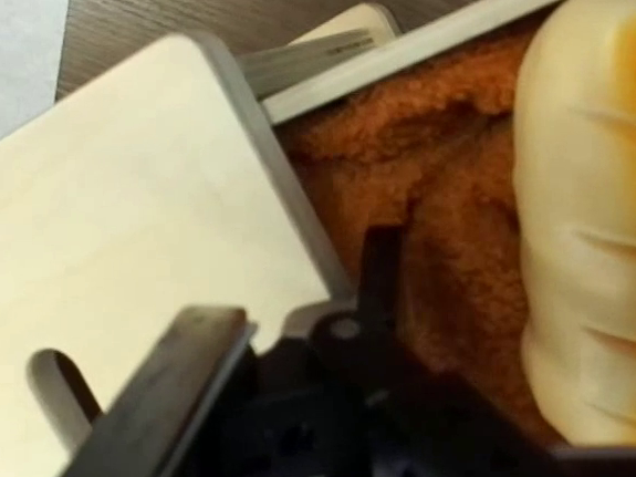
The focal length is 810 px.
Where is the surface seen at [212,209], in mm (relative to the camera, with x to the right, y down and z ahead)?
(-20, -6, 167)

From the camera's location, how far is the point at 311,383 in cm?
11.7

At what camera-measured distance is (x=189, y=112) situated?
163 mm

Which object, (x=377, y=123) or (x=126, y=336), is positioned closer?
(x=377, y=123)

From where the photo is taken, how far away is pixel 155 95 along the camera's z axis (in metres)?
0.165

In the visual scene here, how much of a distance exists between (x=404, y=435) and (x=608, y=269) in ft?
0.210

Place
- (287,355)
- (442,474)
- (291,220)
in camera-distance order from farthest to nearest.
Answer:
(291,220) → (287,355) → (442,474)

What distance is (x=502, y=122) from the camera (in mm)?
164

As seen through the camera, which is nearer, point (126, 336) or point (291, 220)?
point (291, 220)

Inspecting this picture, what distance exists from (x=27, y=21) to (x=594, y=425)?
1208 mm

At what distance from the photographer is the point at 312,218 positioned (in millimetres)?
164

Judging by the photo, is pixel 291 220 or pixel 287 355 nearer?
pixel 287 355

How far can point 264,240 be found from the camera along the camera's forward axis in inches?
6.43

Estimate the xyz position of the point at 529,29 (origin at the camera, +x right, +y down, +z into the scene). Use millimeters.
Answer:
(41, -41, 152)

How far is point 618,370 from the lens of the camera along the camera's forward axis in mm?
144

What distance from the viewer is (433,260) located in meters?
0.171

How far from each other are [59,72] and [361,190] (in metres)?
0.181

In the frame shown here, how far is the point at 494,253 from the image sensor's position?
166 mm

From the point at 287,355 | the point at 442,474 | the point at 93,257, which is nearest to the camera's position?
the point at 442,474

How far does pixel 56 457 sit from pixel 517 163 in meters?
0.130

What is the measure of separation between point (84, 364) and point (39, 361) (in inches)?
0.59

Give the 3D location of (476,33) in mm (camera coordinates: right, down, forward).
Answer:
(30, -40, 153)
